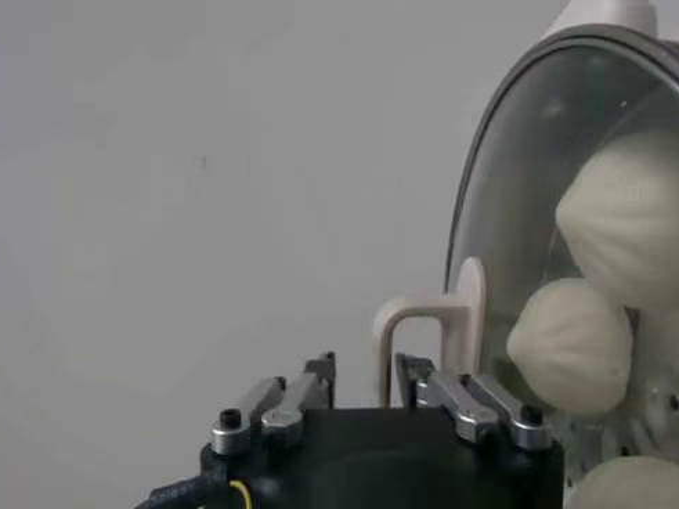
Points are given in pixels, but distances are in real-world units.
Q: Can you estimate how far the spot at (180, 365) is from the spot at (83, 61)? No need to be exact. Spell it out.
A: thirty-six centimetres
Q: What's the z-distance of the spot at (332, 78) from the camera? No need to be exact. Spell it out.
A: fifty centimetres
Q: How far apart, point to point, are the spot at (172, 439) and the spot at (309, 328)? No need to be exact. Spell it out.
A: twenty-one centimetres
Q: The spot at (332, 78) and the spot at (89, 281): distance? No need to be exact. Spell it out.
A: thirty-six centimetres
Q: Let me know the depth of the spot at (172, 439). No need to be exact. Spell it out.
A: fifty-two centimetres
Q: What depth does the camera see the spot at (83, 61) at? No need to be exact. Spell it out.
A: fifty centimetres
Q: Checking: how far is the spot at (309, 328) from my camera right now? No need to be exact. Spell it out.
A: fifty-one centimetres
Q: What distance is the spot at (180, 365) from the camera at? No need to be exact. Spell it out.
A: fifty-two centimetres
